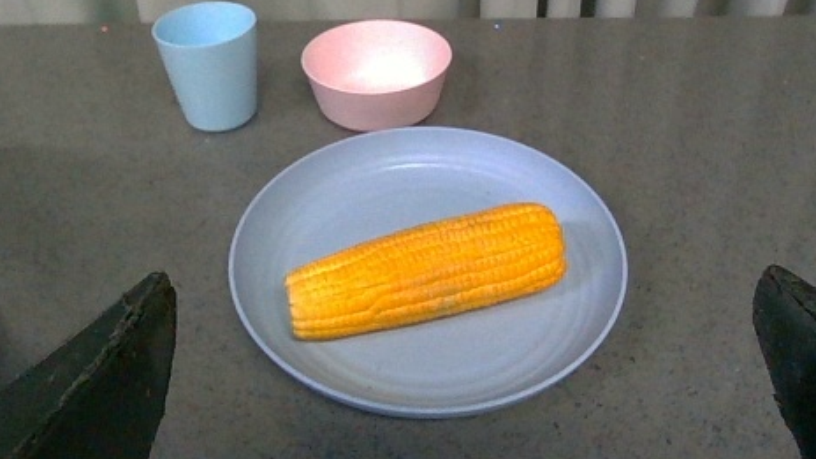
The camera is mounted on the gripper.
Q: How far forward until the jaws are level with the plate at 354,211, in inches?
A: 11.6 inches.
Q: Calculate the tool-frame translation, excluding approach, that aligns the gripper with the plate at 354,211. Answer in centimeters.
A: Left 4.2 centimeters and down 20.5 centimeters.
